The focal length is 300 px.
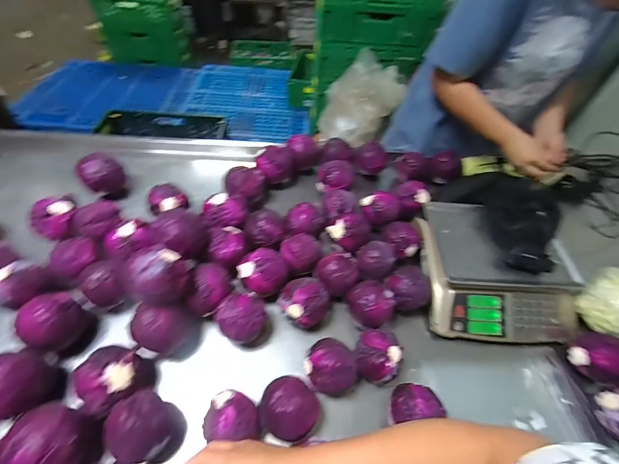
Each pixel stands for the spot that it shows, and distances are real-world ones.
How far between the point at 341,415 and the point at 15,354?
0.578 metres

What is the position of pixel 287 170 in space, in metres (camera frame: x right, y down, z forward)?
(-0.063, -0.179, 0.861)

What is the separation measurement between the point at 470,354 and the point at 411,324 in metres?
0.127

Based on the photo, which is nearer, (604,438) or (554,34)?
(604,438)

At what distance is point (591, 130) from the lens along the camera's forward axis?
2.861ft

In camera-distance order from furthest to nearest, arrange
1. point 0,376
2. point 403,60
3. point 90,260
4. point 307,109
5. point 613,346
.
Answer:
1. point 307,109
2. point 403,60
3. point 90,260
4. point 613,346
5. point 0,376

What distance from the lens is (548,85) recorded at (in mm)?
667

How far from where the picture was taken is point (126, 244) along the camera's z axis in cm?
62.7

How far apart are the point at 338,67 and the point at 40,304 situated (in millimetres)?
1351

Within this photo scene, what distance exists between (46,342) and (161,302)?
23.1cm

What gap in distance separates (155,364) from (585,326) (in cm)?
84.3

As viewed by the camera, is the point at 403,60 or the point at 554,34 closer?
the point at 554,34

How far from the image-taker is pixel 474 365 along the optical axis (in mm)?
608

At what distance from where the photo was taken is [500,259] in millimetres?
647

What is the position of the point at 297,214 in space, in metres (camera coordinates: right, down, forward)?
(-0.030, -0.043, 0.731)

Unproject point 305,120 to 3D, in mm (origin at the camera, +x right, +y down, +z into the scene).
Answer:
(-25, -664, 1762)

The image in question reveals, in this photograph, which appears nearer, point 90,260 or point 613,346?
point 613,346

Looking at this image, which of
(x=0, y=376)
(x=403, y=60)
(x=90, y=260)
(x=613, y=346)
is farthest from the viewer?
(x=403, y=60)

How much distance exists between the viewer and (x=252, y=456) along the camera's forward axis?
1.126 feet

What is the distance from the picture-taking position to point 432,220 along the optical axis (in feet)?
2.312

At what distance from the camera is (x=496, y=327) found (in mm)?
615

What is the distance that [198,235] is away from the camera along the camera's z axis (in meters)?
0.634

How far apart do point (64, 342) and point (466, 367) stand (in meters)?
0.796
